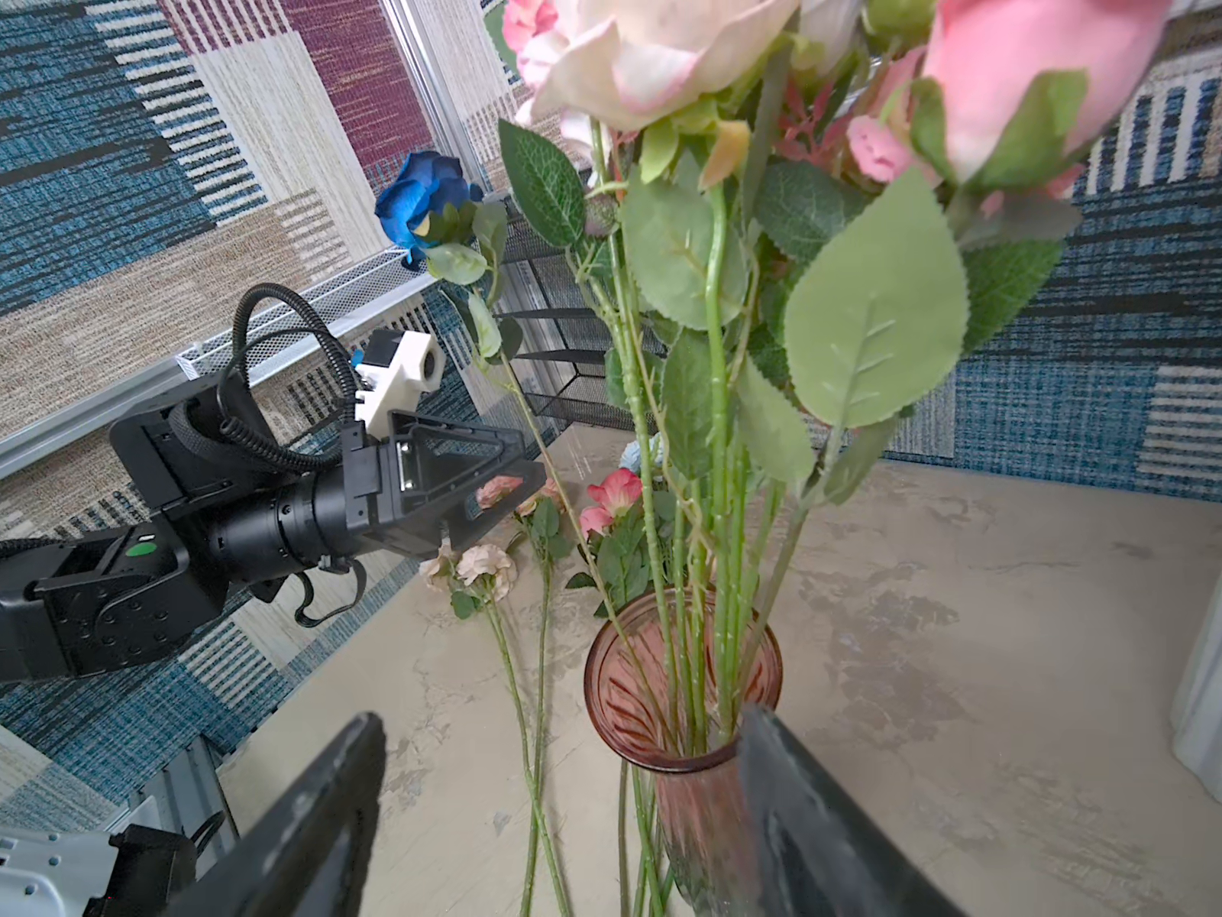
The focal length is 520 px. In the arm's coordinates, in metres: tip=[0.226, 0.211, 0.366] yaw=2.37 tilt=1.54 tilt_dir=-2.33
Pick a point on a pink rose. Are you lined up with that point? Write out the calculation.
Pink rose: pixel (996, 43)
Where the gripper would land, going straight down: below the image
Gap right in the image ≈ 0.126 m
Gap up in the image ≈ 0.081 m
Image right, in the arm's axes = (cos(yaw), sin(yaw)) = (cos(2.37), sin(2.37)) = (-0.717, 0.697)
Image up, in the arm's axes = (-sin(yaw), cos(yaw)) = (-0.697, -0.717)
Move = gap right × image right + gap up × image up = 0.126 × (-0.717, 0.697) + 0.081 × (-0.697, -0.717) = (-0.147, 0.030) m
Target = tip + move = (0.226, 0.211) + (-0.147, 0.030) = (0.079, 0.241) m
Length of the move = √((-0.147)² + 0.030²) = 0.150 m
Lined up (within 0.02 m)? 0.150 ≥ 0.02, so no
